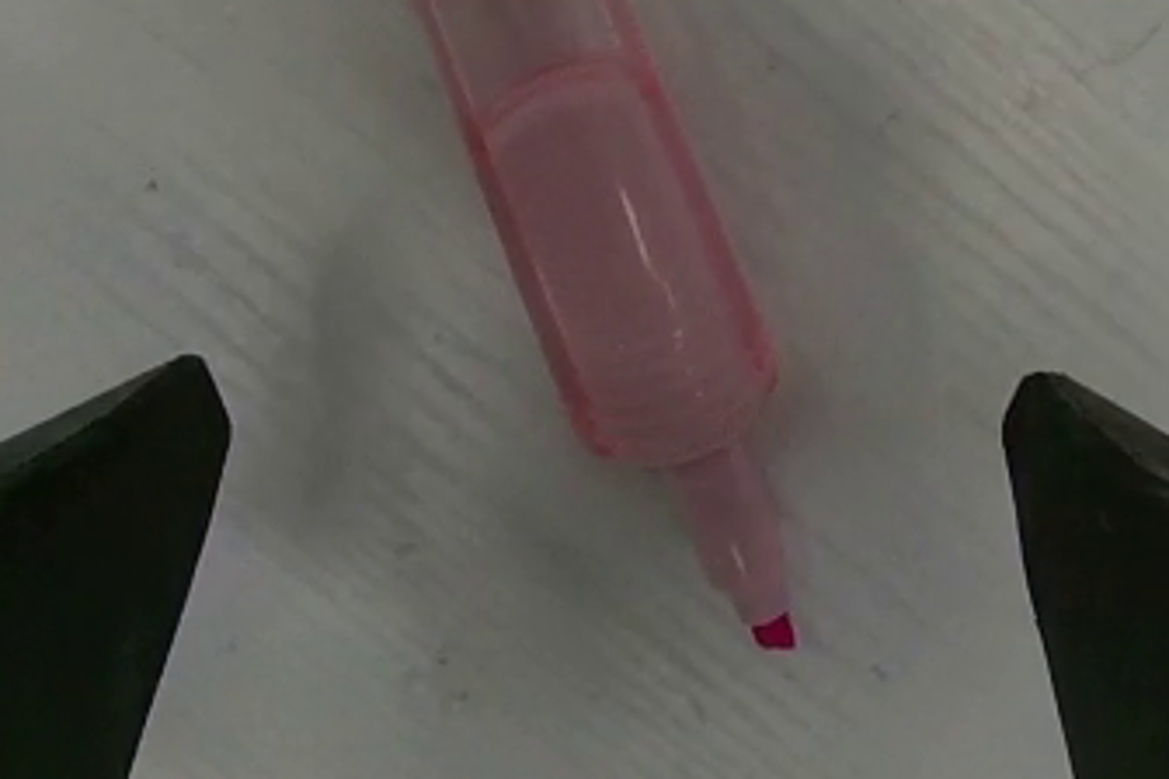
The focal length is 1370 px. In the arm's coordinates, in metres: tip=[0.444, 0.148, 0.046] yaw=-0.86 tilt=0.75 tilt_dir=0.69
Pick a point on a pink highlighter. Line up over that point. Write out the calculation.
Pink highlighter: at (648, 321)
Spot straight below the gripper: (614, 368)
Offset right in the picture ≈ 0.005 m
Offset up in the picture ≈ 0.005 m
Picture right, in the arm's axes = (cos(yaw), sin(yaw)) = (cos(-0.86), sin(-0.86)) = (0.652, -0.758)
Picture up, in the arm's axes = (-sin(yaw), cos(yaw)) = (0.758, 0.652)
Move = offset right × picture right + offset up × picture up = 0.005 × (0.652, -0.758) + 0.005 × (0.758, 0.652) = (0.007, -0.001) m
New position = tip + move = (0.444, 0.148) + (0.007, -0.001) = (0.451, 0.147) m
Distance to move = √(0.007² + (-0.001)²) = 0.007 m
Lined up before the move (within 0.02 m)? 0.007 < 0.02, so yes
